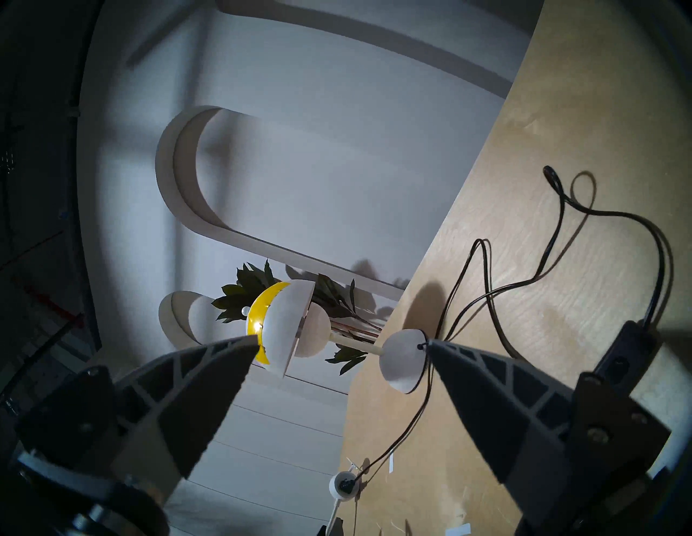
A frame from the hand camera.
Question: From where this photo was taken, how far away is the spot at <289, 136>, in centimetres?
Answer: 154 cm from the camera.

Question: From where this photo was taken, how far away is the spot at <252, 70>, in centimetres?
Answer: 125 cm from the camera.

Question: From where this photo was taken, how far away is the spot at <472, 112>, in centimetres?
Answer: 121 cm from the camera.

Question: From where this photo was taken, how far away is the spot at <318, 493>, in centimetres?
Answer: 209 cm from the camera.

